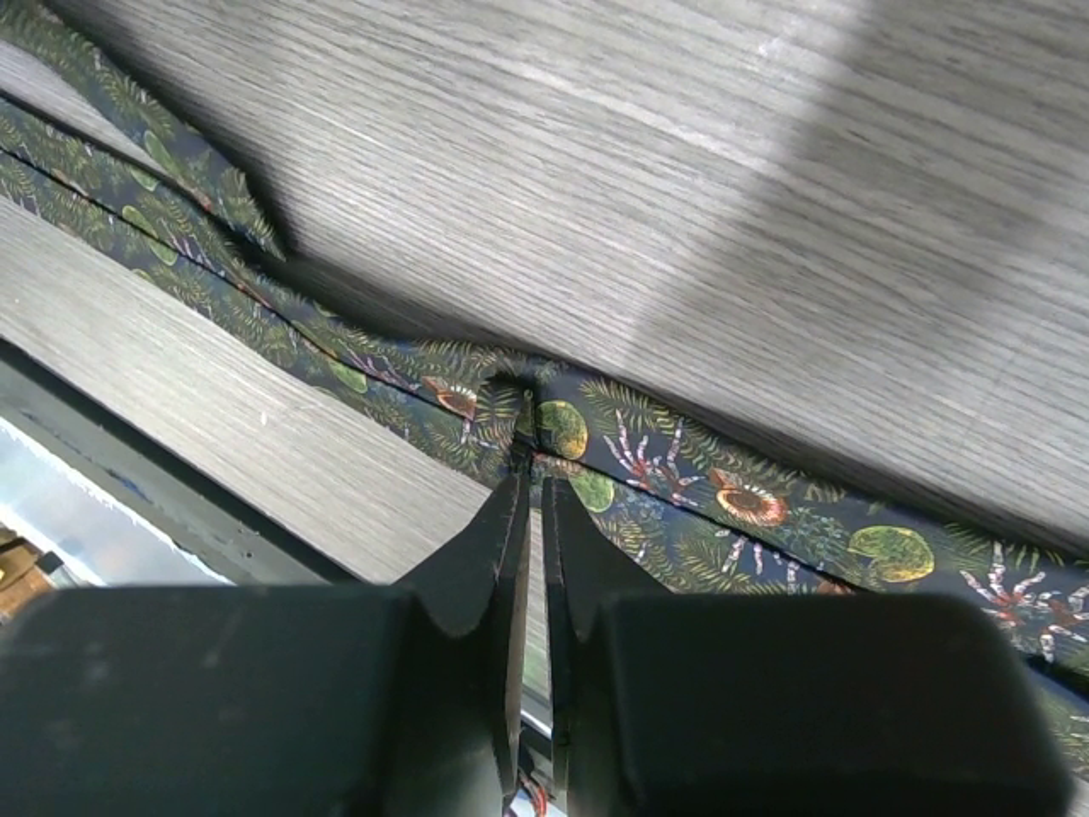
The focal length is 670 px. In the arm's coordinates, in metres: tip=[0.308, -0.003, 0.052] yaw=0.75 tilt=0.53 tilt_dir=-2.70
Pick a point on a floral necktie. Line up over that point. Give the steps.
Floral necktie: at (717, 518)
Spot straight below the gripper: (608, 392)
Offset right in the image ≈ 0.035 m
Offset up in the image ≈ -0.030 m
Image right, in the arm's axes = (cos(yaw), sin(yaw)) = (cos(0.75), sin(0.75)) = (0.732, 0.682)
Image up, in the arm's axes = (-sin(yaw), cos(yaw)) = (-0.682, 0.732)
Move = offset right · image right + offset up · image up = 0.035 · (0.732, 0.682) + (-0.030) · (-0.682, 0.732) = (0.046, 0.002) m
Goal = tip + move = (0.308, -0.003) + (0.046, 0.002) = (0.354, -0.001) m
Length of the move = √(0.046² + 0.002²) = 0.046 m
Lined up before the move (within 0.02 m)? 0.046 ≥ 0.02, so no
